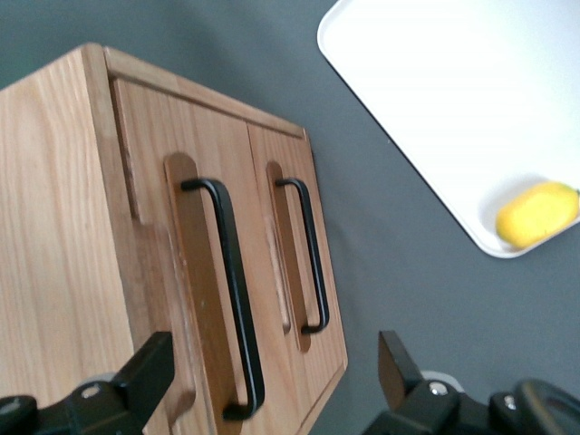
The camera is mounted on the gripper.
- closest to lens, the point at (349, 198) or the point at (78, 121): the point at (78, 121)
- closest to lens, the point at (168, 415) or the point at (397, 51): the point at (168, 415)
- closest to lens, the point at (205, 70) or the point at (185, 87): the point at (185, 87)
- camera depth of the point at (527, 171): 39 centimeters
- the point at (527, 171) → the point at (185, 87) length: 37 centimeters
